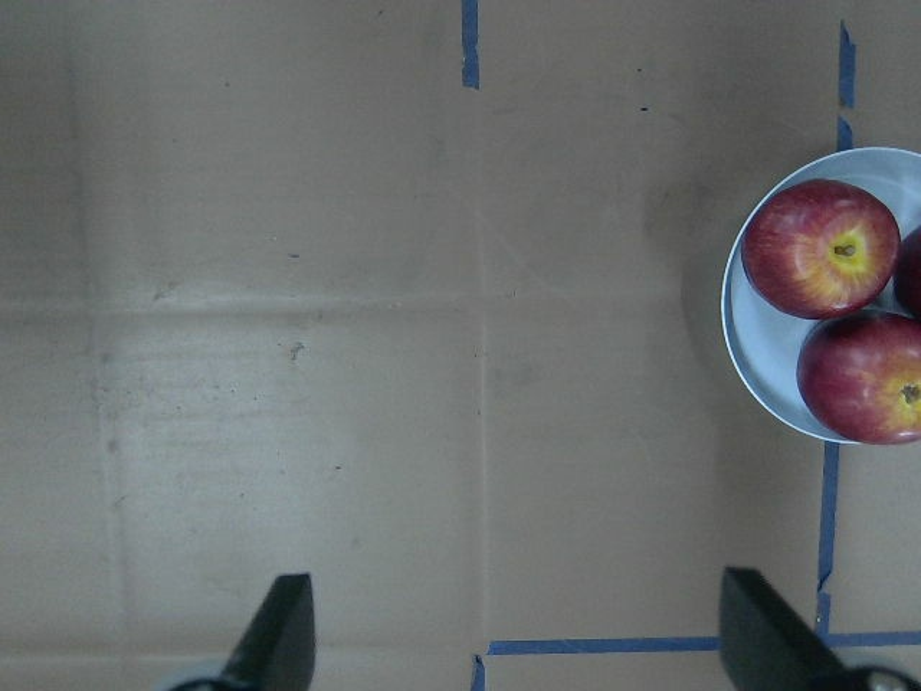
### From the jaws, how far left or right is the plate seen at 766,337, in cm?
right by 17.7

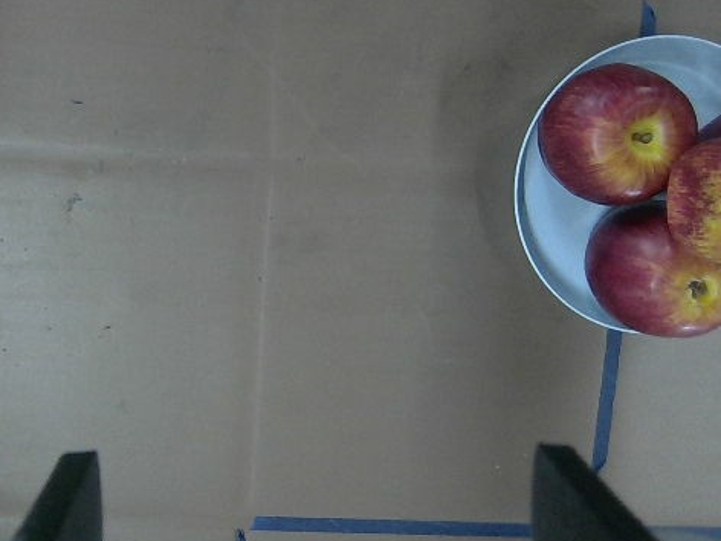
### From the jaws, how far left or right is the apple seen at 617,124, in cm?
right by 17.4

